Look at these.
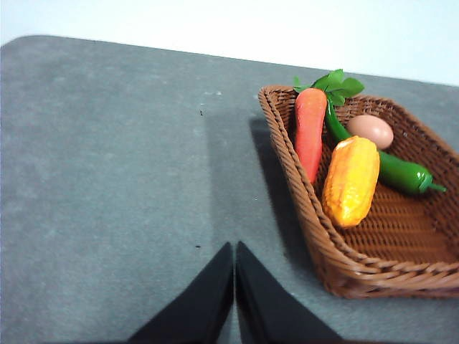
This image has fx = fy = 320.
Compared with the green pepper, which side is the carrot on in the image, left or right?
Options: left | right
left

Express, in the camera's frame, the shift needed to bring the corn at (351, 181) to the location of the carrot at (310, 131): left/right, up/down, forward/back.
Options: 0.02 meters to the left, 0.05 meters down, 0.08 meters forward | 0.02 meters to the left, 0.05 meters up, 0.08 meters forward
0.02 meters to the left, 0.05 meters up, 0.08 meters forward

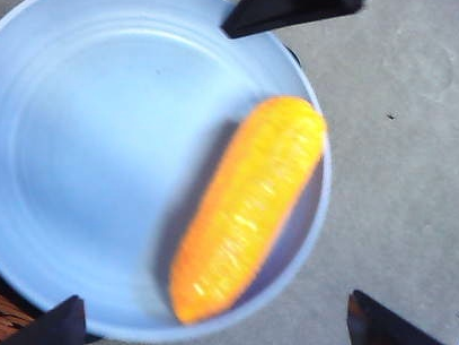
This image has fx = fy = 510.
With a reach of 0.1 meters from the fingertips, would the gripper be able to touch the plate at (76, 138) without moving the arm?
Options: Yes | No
No

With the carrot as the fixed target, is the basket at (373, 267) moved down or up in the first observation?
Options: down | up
up

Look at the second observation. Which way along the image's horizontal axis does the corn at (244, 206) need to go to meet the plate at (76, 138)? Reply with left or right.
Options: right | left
left

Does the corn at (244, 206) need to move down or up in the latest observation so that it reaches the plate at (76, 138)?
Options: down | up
up

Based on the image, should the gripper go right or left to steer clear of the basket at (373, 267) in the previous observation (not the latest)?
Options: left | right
left

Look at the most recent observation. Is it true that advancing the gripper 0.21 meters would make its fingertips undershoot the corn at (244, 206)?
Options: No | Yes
No

